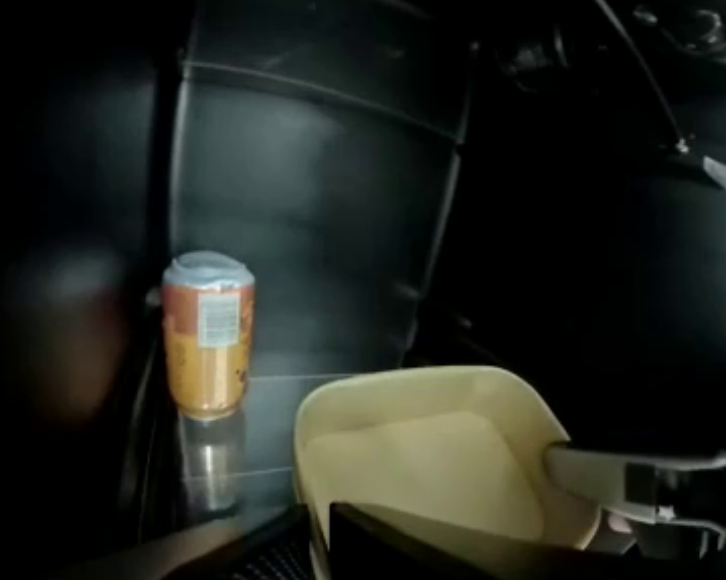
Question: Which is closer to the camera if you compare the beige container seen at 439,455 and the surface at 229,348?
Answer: The beige container seen at 439,455

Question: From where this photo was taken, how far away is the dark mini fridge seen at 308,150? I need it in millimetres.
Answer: 279 mm

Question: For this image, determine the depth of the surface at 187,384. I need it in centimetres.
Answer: 18 cm

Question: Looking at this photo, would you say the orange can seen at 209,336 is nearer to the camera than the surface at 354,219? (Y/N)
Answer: Y

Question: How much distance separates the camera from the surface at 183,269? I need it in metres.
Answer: 0.18 m

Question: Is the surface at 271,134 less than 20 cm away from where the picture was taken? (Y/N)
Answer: N

